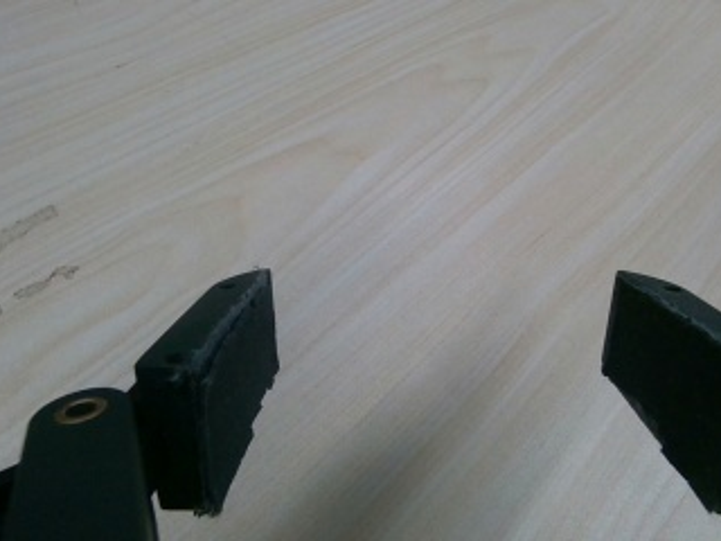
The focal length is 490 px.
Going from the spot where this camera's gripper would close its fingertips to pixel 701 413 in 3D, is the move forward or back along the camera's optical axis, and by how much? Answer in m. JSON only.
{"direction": "back", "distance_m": 0.041}

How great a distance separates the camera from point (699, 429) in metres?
0.07

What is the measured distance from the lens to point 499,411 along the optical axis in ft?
0.50

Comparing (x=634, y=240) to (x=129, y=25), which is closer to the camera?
(x=634, y=240)

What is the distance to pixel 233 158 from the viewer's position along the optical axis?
0.655 ft

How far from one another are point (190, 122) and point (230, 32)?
0.06 meters

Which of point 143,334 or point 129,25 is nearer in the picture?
point 143,334

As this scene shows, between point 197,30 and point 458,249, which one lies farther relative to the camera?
point 197,30

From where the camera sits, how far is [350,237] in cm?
18.3

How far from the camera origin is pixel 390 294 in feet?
0.56

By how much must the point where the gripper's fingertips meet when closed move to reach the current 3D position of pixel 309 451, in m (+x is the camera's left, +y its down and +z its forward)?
(0.033, 0.045, 0.032)

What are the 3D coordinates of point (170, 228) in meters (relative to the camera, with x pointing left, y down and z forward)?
(0.068, -0.015, 0.181)

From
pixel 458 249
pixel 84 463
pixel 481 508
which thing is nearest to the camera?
pixel 84 463

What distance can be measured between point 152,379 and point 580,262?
6.35 inches

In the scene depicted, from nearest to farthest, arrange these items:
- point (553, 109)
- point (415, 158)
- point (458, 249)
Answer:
point (458, 249)
point (415, 158)
point (553, 109)

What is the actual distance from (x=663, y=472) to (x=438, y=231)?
0.360 feet

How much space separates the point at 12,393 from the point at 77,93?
12.8 centimetres

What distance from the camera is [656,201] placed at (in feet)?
0.66

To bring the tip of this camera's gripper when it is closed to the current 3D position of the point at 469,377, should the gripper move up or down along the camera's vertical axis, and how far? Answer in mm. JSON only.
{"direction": "down", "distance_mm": 27}

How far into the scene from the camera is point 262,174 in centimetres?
19.6

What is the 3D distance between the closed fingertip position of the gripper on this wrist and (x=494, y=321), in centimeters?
6.3

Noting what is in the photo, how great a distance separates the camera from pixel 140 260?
174 millimetres

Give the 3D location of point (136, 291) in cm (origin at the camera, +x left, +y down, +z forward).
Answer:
(7.4, 0.7, 16.8)

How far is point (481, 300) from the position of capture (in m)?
0.17

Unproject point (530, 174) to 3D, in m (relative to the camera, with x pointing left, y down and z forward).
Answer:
(-0.073, -0.041, 0.205)

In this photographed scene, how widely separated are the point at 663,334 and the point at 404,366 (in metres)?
0.09
